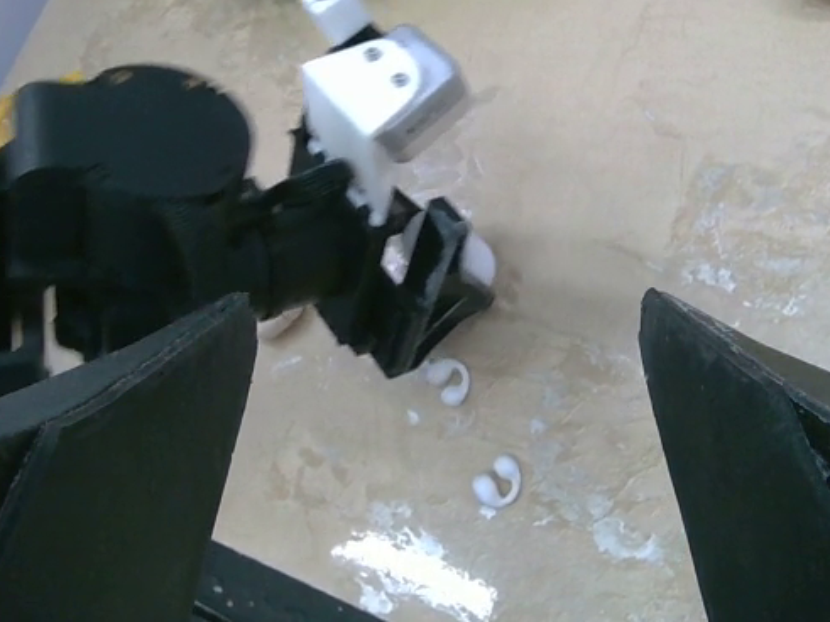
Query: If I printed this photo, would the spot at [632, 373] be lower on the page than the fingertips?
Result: Yes.
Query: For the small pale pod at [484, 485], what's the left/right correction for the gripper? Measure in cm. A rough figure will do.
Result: 2 cm to the right.
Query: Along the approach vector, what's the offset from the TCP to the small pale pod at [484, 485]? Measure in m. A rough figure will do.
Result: 0.04 m.
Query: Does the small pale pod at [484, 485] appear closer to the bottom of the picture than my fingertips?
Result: Yes.
